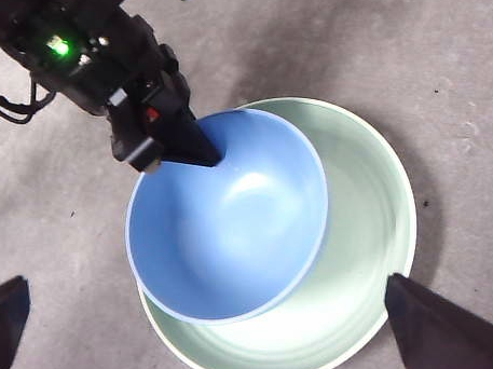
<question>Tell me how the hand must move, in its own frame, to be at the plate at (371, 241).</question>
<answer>Right by 10.6 centimetres; down by 8.3 centimetres; forward by 17.4 centimetres</answer>
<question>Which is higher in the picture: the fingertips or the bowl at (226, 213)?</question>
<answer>The bowl at (226, 213)</answer>
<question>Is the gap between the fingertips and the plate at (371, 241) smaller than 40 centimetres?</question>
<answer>Yes</answer>
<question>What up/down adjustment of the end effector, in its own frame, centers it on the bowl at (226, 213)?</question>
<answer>Down by 8.6 centimetres</answer>
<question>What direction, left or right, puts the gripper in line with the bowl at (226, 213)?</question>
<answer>right</answer>
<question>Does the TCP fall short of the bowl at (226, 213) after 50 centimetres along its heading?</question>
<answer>No</answer>
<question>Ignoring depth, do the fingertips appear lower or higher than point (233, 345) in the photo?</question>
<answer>Higher</answer>
